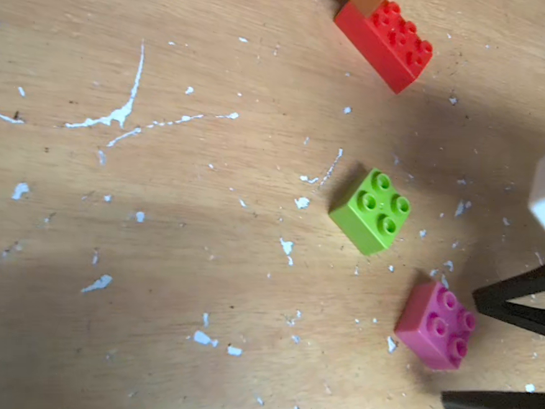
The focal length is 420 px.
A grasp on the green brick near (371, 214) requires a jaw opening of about 3.7cm.
